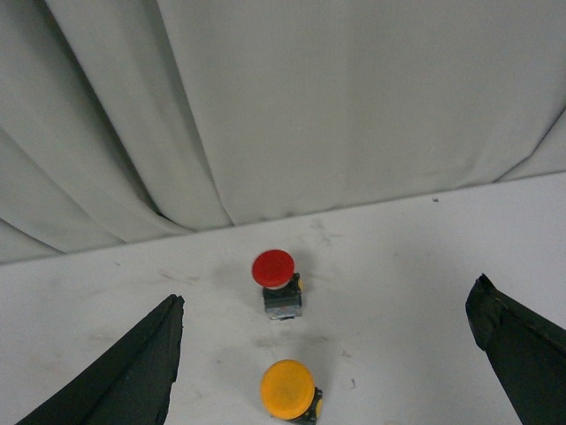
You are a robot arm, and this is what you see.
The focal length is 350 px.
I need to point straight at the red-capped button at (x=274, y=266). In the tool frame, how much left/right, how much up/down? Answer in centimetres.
The gripper should go 1.7 cm left and 12.6 cm down.
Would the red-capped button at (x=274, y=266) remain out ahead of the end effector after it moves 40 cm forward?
Nope.
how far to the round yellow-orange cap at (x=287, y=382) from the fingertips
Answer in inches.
Looks like 4.9 in.
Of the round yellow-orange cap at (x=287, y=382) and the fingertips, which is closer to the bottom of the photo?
The round yellow-orange cap at (x=287, y=382) is nearer the bottom of the photo than the fingertips.
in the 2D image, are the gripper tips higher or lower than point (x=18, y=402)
In the 2D image, the gripper tips appear higher than point (x=18, y=402).
